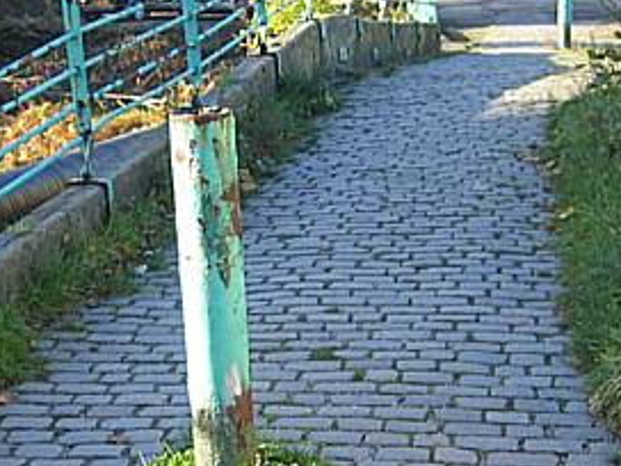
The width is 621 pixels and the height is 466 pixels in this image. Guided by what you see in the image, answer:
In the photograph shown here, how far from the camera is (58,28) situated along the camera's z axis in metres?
32.2

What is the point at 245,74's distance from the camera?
489 inches

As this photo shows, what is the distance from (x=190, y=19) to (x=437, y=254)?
3.70 m

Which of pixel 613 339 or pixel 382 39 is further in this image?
pixel 382 39

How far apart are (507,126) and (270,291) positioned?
204 inches

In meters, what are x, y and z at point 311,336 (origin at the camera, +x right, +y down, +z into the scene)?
(0.00, 0.45, 6.92)

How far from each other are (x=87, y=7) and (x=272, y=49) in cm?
1741

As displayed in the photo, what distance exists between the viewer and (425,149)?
11656mm

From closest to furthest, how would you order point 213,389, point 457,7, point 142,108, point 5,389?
point 213,389, point 5,389, point 142,108, point 457,7

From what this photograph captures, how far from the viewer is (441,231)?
9.05 m

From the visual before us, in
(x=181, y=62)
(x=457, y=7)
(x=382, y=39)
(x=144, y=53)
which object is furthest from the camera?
(x=457, y=7)

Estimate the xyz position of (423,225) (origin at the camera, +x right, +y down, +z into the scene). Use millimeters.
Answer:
(648, -45, 9228)

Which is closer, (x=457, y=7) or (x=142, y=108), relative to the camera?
(x=142, y=108)

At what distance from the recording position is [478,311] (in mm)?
7359

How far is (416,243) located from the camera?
875cm

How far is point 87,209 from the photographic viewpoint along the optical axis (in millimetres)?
8345

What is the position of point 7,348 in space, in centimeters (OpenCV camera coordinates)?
(-123, 47, 643)

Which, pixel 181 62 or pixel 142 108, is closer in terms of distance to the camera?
pixel 142 108

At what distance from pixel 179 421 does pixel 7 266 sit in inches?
65.4

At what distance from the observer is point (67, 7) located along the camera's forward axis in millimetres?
8368

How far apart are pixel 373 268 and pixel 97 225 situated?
4.94ft

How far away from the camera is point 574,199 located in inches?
365

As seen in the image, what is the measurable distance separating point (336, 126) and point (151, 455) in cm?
757
